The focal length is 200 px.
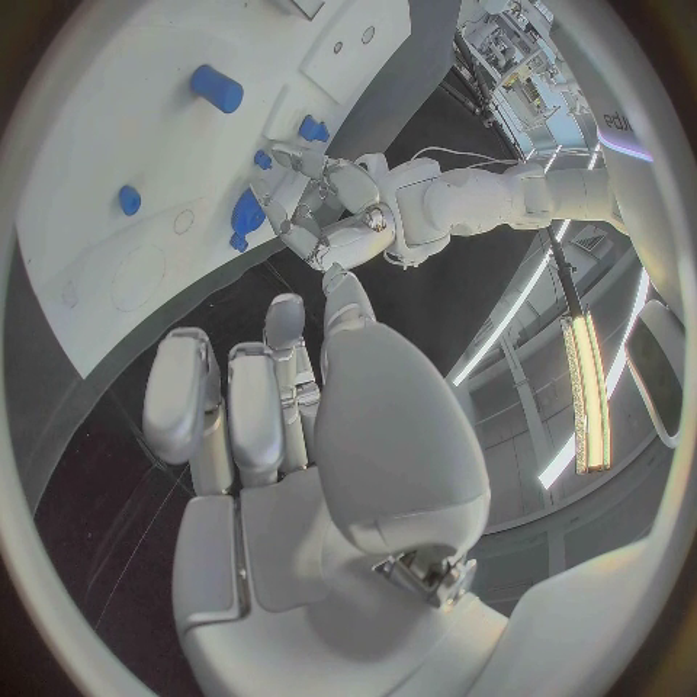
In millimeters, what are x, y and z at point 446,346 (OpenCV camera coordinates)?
(685, -11, 1173)

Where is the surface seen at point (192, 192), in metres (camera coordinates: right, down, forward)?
(-0.134, -0.112, 0.123)

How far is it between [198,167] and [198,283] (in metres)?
0.153

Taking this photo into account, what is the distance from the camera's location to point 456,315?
111.5 centimetres

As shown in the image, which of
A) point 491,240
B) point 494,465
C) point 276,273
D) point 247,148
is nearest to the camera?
point 247,148

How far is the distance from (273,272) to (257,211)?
1.971 ft

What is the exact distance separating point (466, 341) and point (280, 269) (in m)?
1.175

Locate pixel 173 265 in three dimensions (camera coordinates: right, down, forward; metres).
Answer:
(-0.181, -0.072, 0.157)

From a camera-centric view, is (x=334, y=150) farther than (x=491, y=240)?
No

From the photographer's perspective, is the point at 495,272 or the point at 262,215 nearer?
the point at 262,215

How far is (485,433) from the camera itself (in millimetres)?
2147

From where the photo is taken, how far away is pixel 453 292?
1.081m

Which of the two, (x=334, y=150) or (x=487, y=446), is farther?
(x=487, y=446)

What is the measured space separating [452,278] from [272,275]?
1017 mm

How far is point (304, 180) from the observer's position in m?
0.299

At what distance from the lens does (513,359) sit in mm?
1847

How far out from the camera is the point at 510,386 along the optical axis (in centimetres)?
203.9

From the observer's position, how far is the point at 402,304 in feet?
3.678

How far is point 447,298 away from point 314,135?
1146 millimetres

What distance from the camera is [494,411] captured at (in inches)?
82.78

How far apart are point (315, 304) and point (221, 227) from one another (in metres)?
0.672

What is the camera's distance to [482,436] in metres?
2.161

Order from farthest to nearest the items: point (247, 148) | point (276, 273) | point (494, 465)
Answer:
point (494, 465), point (276, 273), point (247, 148)
